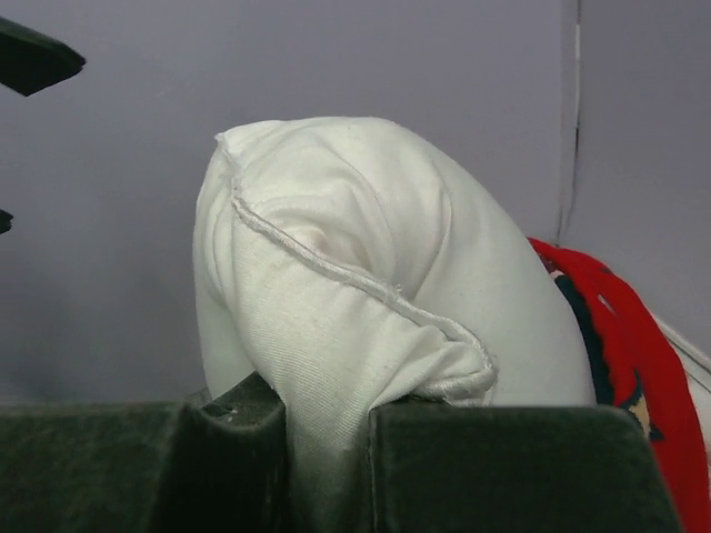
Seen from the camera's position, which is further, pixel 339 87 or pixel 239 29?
pixel 339 87

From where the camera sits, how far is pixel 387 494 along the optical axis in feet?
0.100

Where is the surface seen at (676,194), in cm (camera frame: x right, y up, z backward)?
(43.6, 10.1, -59.1)

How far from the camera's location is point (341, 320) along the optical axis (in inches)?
3.36

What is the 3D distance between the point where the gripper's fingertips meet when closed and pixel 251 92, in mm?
475

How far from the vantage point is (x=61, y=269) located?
590mm

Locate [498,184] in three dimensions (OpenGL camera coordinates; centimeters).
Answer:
(24.5, 14.6, -76.0)

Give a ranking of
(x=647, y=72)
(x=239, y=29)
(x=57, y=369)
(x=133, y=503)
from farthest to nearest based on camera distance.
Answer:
(x=57, y=369) → (x=647, y=72) → (x=239, y=29) → (x=133, y=503)

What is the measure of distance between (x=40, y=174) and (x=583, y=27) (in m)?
0.749

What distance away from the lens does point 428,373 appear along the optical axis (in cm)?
8.2

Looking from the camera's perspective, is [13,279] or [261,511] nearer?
[261,511]

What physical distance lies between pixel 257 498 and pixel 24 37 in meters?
0.225

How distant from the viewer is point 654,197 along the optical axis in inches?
24.72

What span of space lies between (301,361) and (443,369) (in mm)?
28

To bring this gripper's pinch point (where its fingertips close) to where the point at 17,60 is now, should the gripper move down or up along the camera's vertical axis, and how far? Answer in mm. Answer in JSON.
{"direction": "up", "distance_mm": 111}

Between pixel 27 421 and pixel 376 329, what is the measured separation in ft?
0.202

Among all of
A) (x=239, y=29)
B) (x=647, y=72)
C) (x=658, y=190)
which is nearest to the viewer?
(x=239, y=29)

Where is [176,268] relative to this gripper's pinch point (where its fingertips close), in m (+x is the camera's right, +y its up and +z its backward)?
(-0.263, 0.019, -0.499)

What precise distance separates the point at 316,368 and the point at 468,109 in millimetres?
656

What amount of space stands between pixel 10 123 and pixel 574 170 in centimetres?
82.1

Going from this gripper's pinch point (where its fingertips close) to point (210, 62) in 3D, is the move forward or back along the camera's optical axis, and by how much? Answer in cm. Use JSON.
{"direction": "forward", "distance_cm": 35.7}

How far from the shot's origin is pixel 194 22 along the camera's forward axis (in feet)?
1.563

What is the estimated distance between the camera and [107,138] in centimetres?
51.0

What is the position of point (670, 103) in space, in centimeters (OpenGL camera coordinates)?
(39.5, 20.8, -54.5)

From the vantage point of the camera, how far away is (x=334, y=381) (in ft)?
0.263

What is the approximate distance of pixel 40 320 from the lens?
626 millimetres

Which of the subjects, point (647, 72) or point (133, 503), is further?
point (647, 72)
